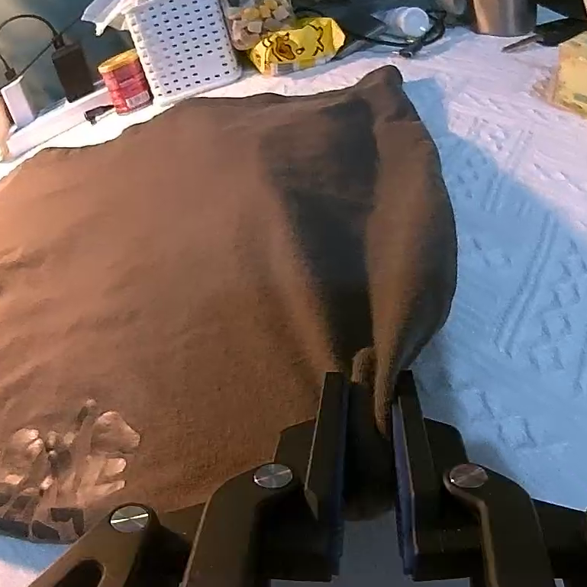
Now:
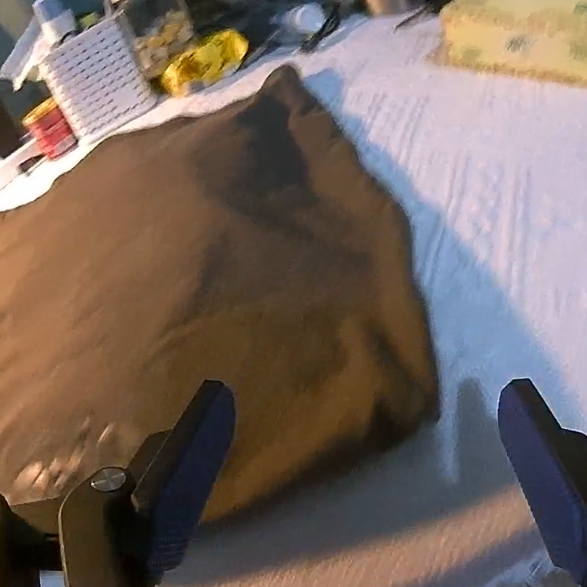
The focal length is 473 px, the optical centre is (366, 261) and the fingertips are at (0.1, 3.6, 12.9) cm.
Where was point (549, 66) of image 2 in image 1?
out of view
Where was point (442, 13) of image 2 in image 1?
[559, 48]
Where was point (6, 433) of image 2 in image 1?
[14, 387]
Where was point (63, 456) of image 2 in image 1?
[60, 430]
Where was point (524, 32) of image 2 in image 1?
out of view
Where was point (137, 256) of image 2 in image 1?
[191, 231]
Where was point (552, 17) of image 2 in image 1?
out of view
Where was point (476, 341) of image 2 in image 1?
[546, 432]
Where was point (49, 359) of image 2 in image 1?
[74, 321]
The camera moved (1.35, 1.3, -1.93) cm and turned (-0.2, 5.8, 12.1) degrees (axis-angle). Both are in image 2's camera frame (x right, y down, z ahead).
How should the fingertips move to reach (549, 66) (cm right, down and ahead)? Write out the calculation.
Same point in image 1: out of view, so can't triangulate
Depth ≈ 26.9 cm
Right of the camera ≈ 11.8 cm
Down from the camera ≈ -12.5 cm
From the fingertips = (right, down, depth) − fingertips = (11.8, -12.5, 26.9) − (0.1, 3.6, 12.9) = (11.7, -16.1, 14.0) cm
Between the fingers? no
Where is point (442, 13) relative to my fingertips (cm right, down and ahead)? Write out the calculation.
Same point in image 1: (559, 48)
Lens distortion: too large to triangulate
Depth ≈ 28.9 cm
Right of the camera ≈ 5.2 cm
Down from the camera ≈ -17.0 cm
From the fingertips = (right, down, depth) − fingertips = (5.2, -17.0, 28.9) − (0.1, 3.6, 12.9) = (5.1, -20.6, 16.0) cm
Between the fingers? no
